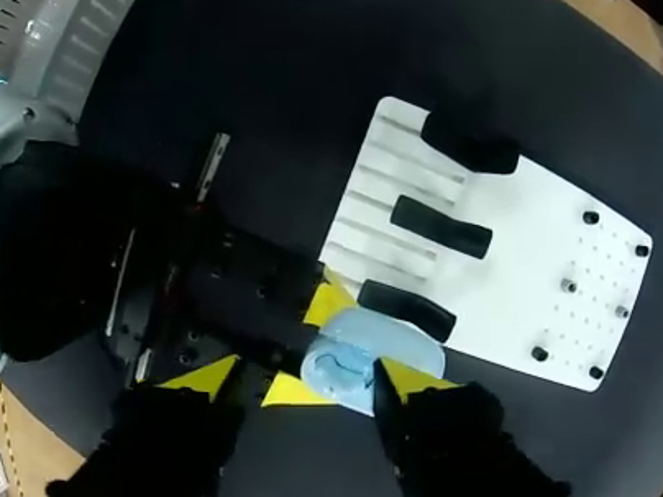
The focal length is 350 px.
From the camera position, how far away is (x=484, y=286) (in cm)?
24.4

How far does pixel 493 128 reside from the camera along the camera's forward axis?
0.24 m

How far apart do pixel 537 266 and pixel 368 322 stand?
192 millimetres

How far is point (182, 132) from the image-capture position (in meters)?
0.26

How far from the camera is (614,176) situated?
0.23 metres

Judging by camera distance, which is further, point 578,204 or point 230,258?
point 578,204

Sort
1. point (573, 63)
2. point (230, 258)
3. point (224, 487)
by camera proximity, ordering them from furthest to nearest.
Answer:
point (224, 487), point (573, 63), point (230, 258)

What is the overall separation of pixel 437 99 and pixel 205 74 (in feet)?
0.62

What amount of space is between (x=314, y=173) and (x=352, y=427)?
0.692ft

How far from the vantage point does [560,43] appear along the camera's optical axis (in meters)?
0.23

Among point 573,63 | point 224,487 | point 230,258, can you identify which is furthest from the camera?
point 224,487

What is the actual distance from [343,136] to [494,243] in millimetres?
138

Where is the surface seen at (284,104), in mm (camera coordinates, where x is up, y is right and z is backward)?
(110, -35, -248)

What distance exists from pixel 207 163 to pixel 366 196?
0.443ft

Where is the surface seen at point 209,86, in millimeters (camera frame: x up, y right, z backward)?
(133, -100, -250)

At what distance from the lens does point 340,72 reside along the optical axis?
9.57 inches

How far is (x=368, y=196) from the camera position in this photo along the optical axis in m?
0.24

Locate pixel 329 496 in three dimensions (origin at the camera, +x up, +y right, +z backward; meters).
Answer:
(-0.243, -0.001, -0.277)

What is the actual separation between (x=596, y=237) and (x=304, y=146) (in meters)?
0.26

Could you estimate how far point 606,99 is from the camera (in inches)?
8.93

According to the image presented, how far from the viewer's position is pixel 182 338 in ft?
0.46

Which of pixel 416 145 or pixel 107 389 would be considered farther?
pixel 107 389

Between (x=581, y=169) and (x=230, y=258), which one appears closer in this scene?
(x=230, y=258)
